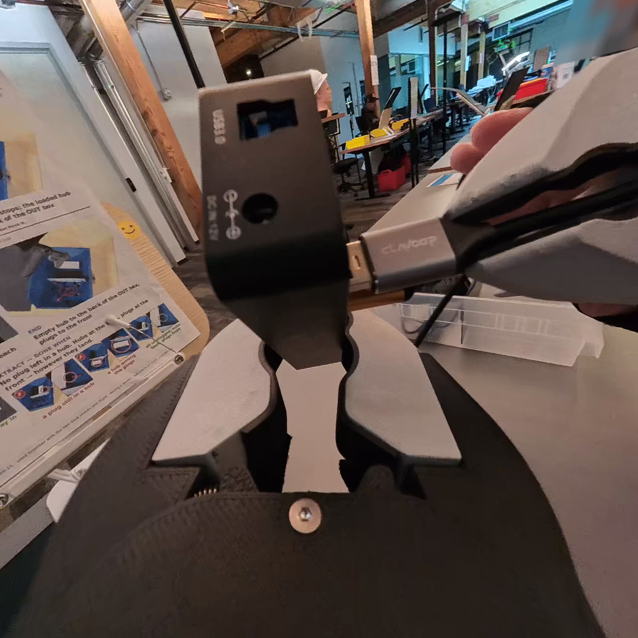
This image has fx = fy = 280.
How far back from the lens is the spot at [163, 204]? 413.7 centimetres.
Depth reading at the spot at [631, 182]? 6.8 centimetres.
How long would a straight line from the spot at [631, 182] to the spot at [119, 227] be? 44.8 centimetres.
